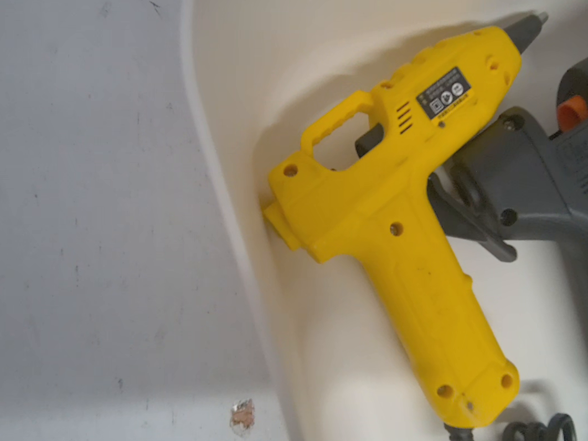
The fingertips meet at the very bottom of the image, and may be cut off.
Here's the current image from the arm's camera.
Q: Current distance from fingertips to the yellow glue gun?
[1] 3.9cm
[2] 6.4cm
A: [2] 6.4cm
